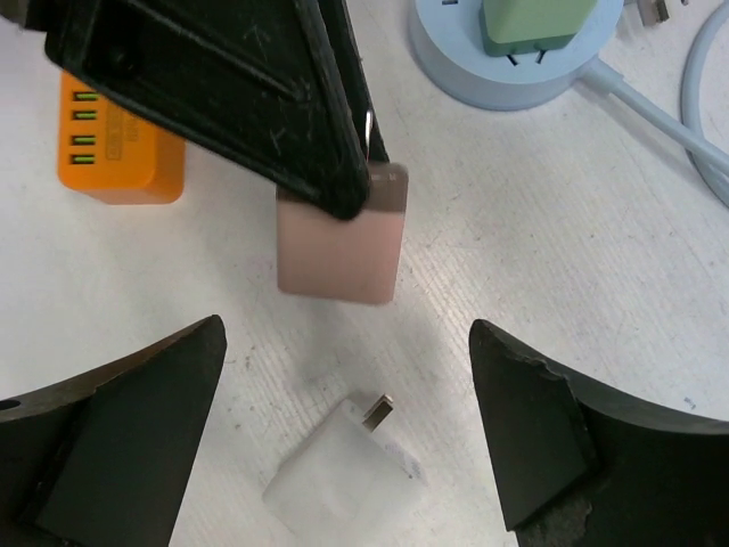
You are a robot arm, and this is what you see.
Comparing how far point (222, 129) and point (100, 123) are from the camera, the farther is point (100, 123).
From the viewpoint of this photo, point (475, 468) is 0.226m away.
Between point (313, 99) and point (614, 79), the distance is 0.176m.
